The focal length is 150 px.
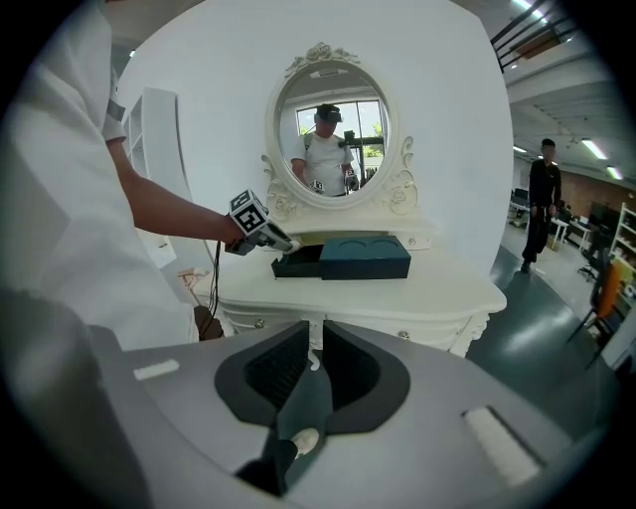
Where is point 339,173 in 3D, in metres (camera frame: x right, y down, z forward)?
(0.098, -0.339, 0.609)

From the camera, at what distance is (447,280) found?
340 mm

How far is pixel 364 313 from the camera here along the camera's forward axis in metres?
0.320

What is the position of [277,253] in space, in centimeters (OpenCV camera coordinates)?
(-17.1, 0.9, 64.2)

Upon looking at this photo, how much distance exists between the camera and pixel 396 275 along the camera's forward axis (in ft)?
1.261

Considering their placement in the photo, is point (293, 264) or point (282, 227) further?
point (282, 227)

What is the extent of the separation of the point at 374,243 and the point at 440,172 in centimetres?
43.4

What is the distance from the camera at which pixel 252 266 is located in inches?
22.23

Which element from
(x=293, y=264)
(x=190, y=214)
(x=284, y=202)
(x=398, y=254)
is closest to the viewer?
(x=190, y=214)

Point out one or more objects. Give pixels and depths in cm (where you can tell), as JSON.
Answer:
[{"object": "box", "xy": [364, 257], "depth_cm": 38.2}, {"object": "person", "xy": [541, 198]}]

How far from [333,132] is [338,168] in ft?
0.532

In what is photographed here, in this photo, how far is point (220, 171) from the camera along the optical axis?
72.0 centimetres

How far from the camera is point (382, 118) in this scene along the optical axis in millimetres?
459

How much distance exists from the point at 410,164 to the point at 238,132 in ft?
2.679

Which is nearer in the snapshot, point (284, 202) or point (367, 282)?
point (367, 282)

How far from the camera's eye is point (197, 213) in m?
0.279

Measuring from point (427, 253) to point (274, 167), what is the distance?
718 mm

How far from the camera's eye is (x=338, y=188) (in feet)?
2.066
